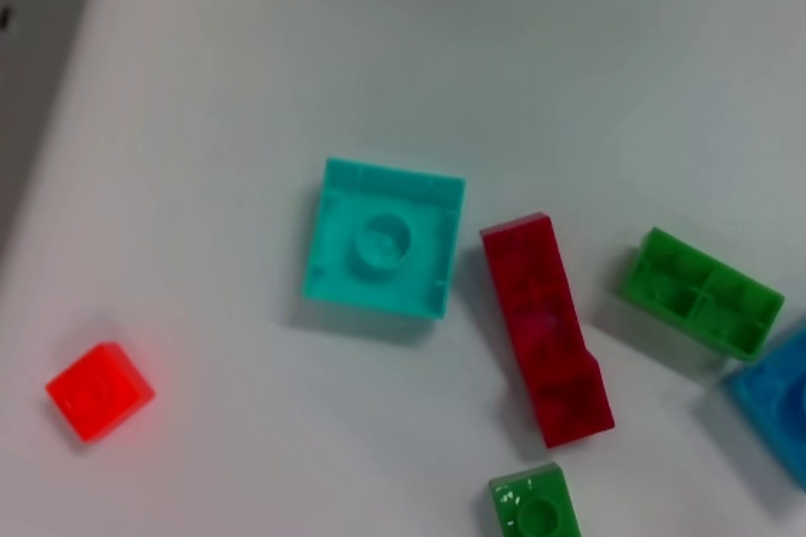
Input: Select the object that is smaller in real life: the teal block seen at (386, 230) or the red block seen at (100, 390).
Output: the red block
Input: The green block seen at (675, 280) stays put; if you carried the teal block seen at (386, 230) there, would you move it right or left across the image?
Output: right
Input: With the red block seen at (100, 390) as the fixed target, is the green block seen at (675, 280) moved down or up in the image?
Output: down
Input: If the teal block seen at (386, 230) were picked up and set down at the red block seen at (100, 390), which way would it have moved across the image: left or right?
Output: left
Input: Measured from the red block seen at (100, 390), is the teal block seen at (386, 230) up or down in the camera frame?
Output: up
